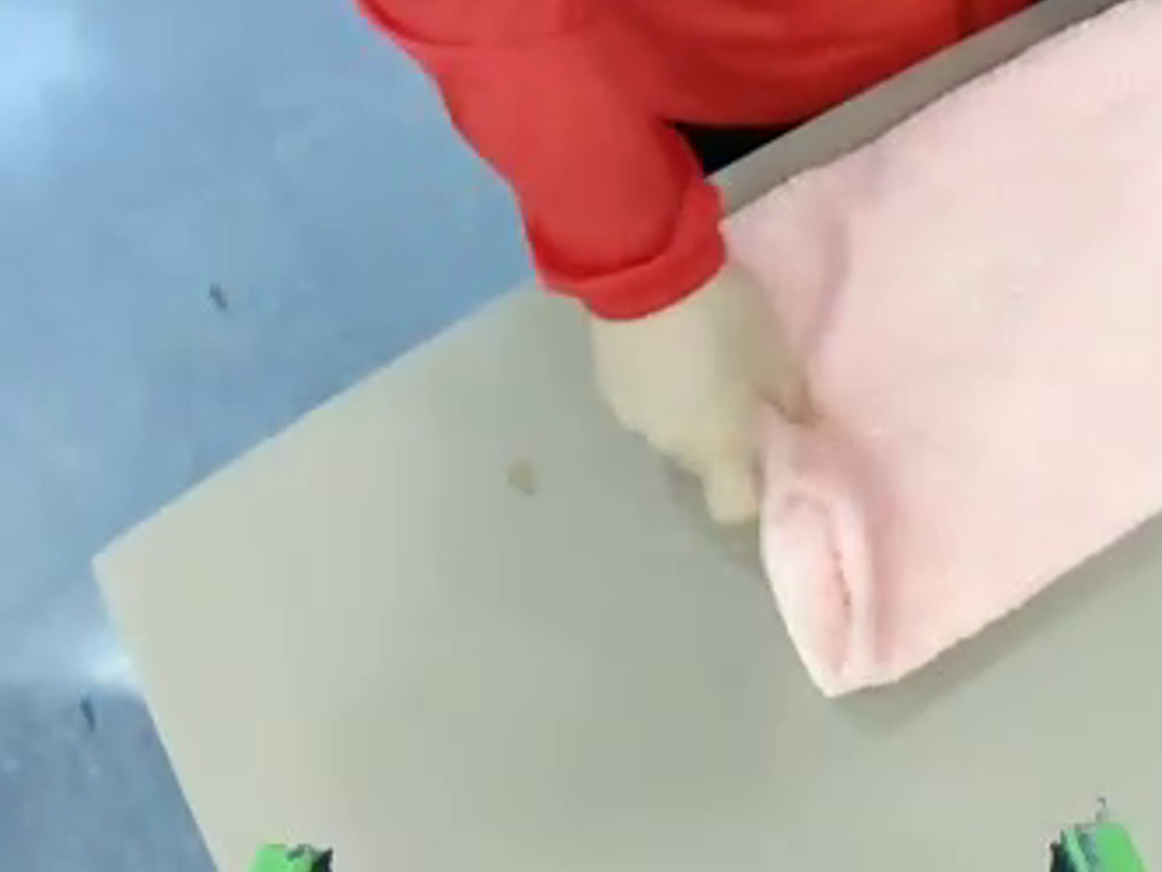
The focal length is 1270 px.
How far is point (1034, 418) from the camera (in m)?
0.655
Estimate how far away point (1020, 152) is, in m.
0.678
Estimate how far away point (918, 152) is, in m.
0.678
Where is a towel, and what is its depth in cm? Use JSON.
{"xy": [1090, 320], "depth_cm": 66.1}
